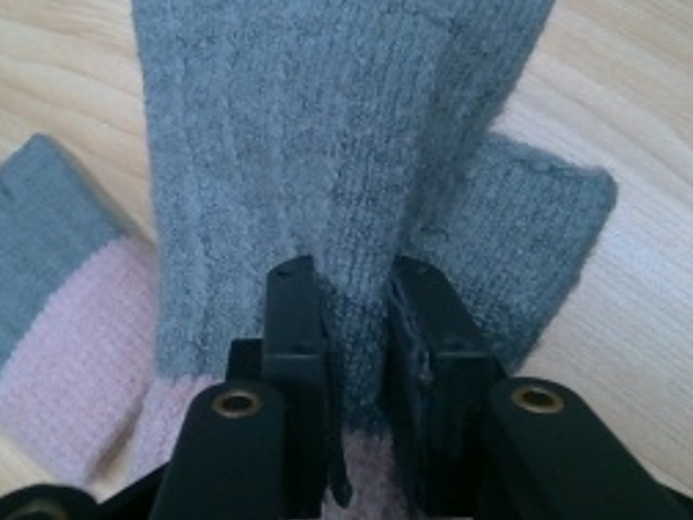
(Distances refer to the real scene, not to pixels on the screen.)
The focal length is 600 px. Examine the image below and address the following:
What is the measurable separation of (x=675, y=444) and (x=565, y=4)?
0.168 metres

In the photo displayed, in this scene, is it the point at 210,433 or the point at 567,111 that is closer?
the point at 210,433

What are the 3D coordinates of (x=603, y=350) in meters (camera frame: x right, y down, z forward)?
(0.089, 0.032, 0.214)

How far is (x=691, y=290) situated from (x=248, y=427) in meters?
0.201

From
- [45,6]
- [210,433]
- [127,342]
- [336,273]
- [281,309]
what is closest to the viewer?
[210,433]

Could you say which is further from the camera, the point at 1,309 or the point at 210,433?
the point at 1,309

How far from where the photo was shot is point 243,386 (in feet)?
0.235

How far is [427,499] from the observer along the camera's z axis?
0.079m

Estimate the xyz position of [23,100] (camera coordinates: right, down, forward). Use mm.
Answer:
(-139, -69, 247)

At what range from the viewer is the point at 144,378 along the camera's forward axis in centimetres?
20.3

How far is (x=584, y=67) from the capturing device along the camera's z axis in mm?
237

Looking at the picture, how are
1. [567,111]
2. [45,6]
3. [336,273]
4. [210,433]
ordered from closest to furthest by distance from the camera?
[210,433] < [336,273] < [567,111] < [45,6]

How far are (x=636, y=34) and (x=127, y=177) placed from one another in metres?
0.207

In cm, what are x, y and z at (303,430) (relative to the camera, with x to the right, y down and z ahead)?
(-0.6, 2.2, 7.6)

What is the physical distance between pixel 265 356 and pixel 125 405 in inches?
5.87

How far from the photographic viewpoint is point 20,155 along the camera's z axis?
0.777ft

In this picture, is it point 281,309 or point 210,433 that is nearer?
point 210,433

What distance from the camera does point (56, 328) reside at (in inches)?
8.29

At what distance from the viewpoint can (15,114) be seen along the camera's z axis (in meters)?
0.246

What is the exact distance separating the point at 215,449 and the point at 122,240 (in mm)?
176

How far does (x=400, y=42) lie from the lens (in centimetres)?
11.4

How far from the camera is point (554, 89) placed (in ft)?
0.772

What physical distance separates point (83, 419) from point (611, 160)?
21.3cm
